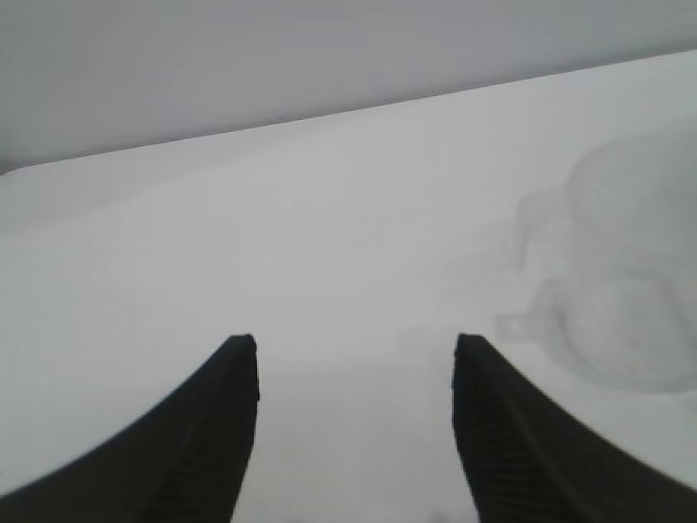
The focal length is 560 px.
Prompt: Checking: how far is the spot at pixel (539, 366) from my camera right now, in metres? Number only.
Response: 0.24

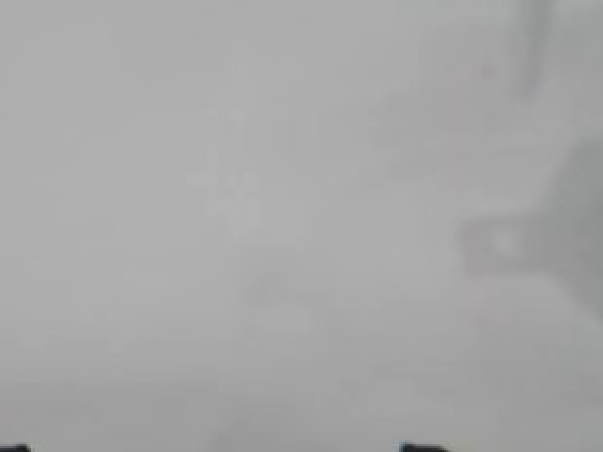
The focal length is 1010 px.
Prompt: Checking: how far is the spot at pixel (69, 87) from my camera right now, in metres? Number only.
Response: 0.27

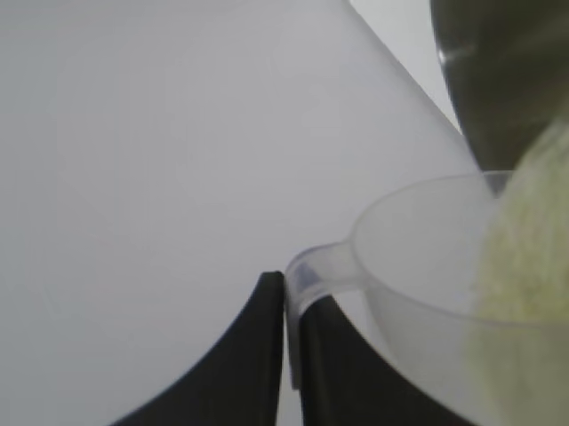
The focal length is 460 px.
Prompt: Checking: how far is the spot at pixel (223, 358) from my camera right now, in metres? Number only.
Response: 0.08

